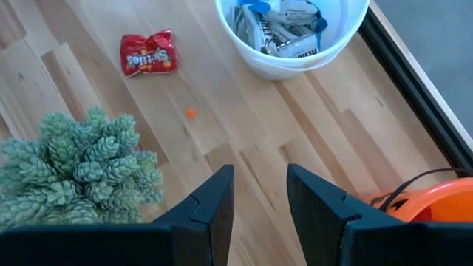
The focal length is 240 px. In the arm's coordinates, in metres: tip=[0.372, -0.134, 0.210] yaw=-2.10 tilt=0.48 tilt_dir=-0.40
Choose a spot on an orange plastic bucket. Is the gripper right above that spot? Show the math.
Orange plastic bucket: at (424, 205)
Going straight down, the gripper lands at: (259, 165)
Error right in the image ≈ 0.130 m
Error up in the image ≈ -0.030 m
Image right, in the arm's axes = (cos(yaw), sin(yaw)) = (cos(-2.10), sin(-2.10)) = (-0.505, -0.863)
Image up, in the arm's axes = (-sin(yaw), cos(yaw)) = (0.863, -0.505)
Move = error right × image right + error up × image up = 0.130 × (-0.505, -0.863) + (-0.030) × (0.863, -0.505) = (-0.092, -0.097) m
Target = tip + move = (0.372, -0.134) + (-0.092, -0.097) = (0.280, -0.231) m
Length of the move = √((-0.092)² + (-0.097)²) = 0.134 m
Lined up (within 0.02 m)? 0.134 ≥ 0.02, so no
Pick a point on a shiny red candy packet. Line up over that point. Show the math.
Shiny red candy packet: at (146, 54)
Going straight down, the gripper lands at: (259, 165)
Error right in the image ≈ -0.154 m
Error up in the image ≈ 0.151 m
Image right, in the arm's axes = (cos(yaw), sin(yaw)) = (cos(-2.10), sin(-2.10)) = (-0.505, -0.863)
Image up, in the arm's axes = (-sin(yaw), cos(yaw)) = (0.863, -0.505)
Move = error right × image right + error up × image up = -0.154 × (-0.505, -0.863) + 0.151 × (0.863, -0.505) = (0.208, 0.057) m
Target = tip + move = (0.372, -0.134) + (0.208, 0.057) = (0.580, -0.077) m
Length of the move = √(0.208² + 0.057²) = 0.216 m
Lined up before moving (within 0.02 m)? 0.216 ≥ 0.02, so no
